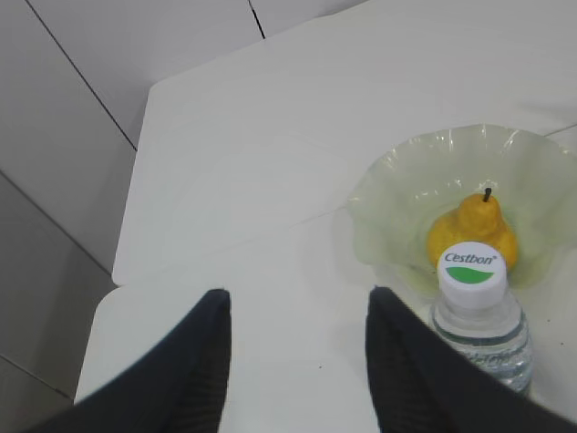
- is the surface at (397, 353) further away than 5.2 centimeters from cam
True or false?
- True.
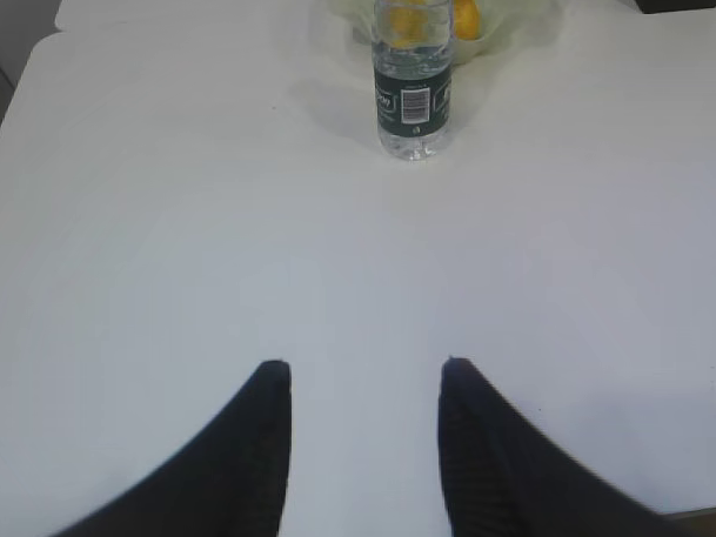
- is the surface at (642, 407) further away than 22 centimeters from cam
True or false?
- True.
